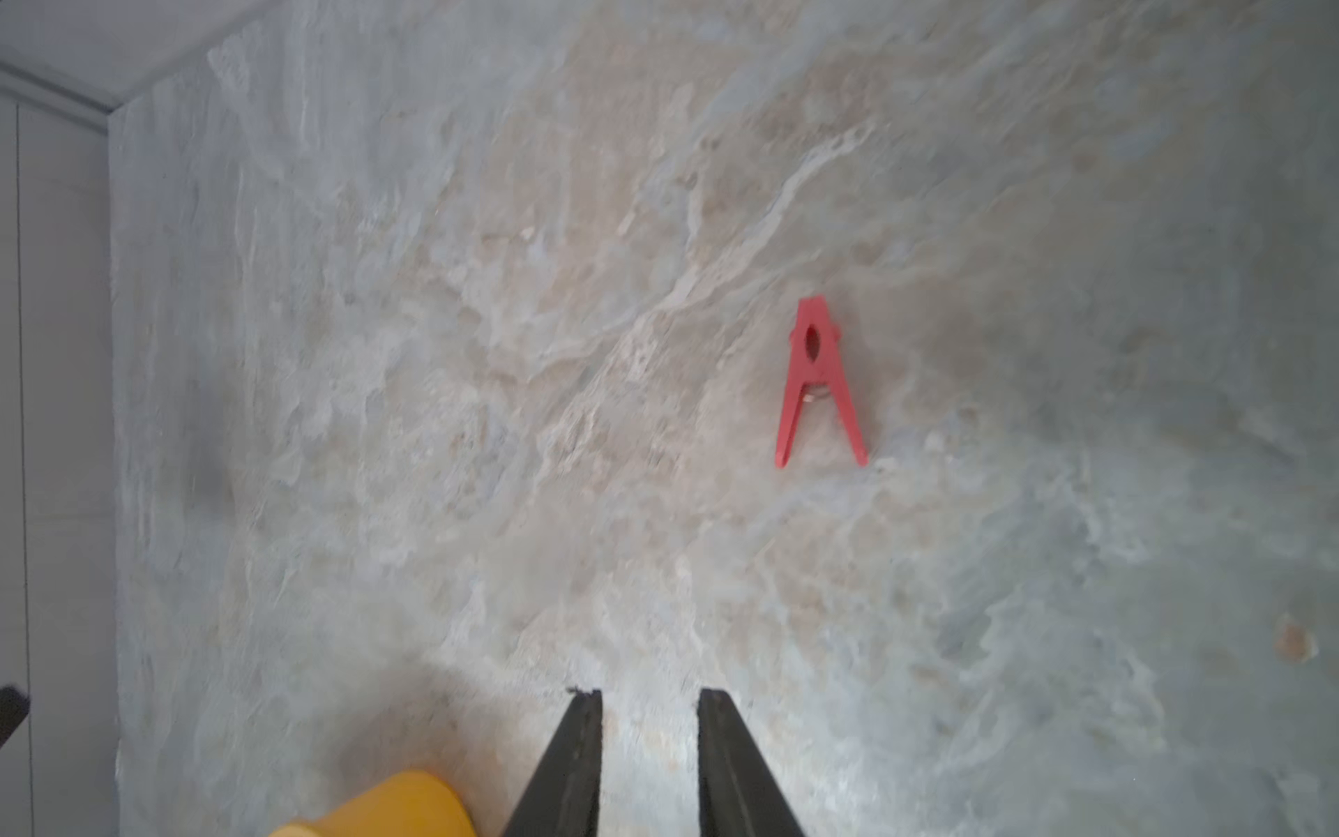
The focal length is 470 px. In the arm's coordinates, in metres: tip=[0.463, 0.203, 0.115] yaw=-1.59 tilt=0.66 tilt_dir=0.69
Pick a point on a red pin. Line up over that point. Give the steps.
Red pin: at (819, 369)
Spot straight below the gripper: (765, 588)
Gap right in the picture ~ 0.023 m
Gap up in the picture ~ 0.074 m
Picture right, in the arm's axes = (cos(yaw), sin(yaw)) = (cos(-1.59), sin(-1.59)) = (-0.019, -1.000)
Picture up, in the arm's axes = (-sin(yaw), cos(yaw)) = (1.000, -0.019)
Move = gap right * picture right + gap up * picture up = 0.023 * (-0.019, -1.000) + 0.074 * (1.000, -0.019) = (0.074, -0.024) m
Target = tip + move = (0.463, 0.203) + (0.074, -0.024) = (0.537, 0.179) m
Length of the move = sqrt(0.074**2 + (-0.024)**2) = 0.078 m
Lined up to begin with (within 0.02 m)? 0.078 >= 0.02, so no
